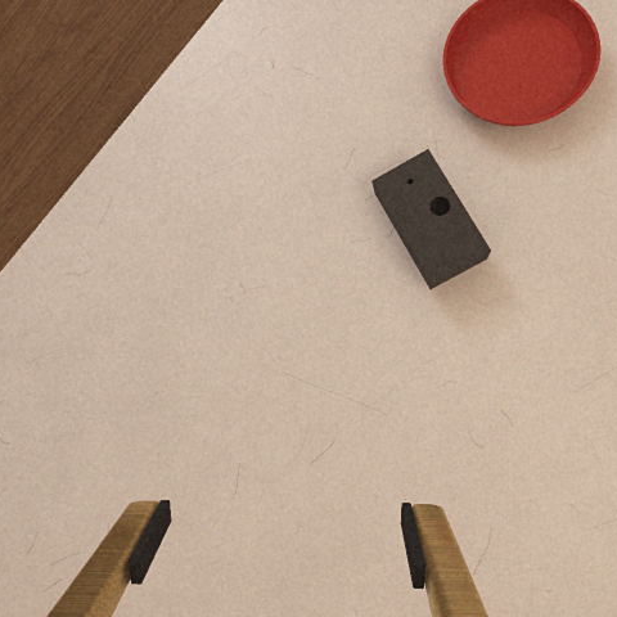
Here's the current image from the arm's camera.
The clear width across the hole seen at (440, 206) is 1.3 cm.
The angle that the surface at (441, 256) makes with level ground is 0°.
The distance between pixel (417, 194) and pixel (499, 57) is 11.7 cm.
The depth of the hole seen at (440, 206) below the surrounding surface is 1.5 cm.
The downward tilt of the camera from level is 75°.
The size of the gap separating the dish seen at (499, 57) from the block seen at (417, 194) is 3.8 cm.
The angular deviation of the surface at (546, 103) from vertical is 89°.
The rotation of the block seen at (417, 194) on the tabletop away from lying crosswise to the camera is 63°.
